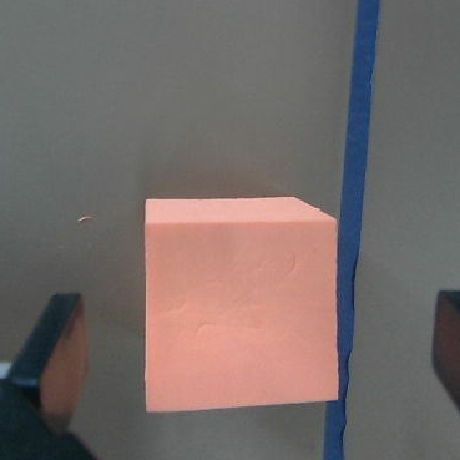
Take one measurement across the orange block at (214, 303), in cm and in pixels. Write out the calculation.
Real size ~ 6.0 cm
Endpoints: (146, 305), (335, 302)
Apparent size = sqrt((335 - 146)**2 + (305 - 302)**2) = 189 px
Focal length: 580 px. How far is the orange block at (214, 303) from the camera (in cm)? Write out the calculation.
Distance from the camera = focal length * real size / apparent size = 580 * 6.0 / 189 = 18.4 cm
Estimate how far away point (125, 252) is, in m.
0.239
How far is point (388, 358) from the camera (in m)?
0.256
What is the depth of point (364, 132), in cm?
24.6
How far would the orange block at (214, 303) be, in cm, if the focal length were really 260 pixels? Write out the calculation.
Distance from the camera = focal length * real size / apparent size = 260 * 6.0 / 189 = 8.3 cm
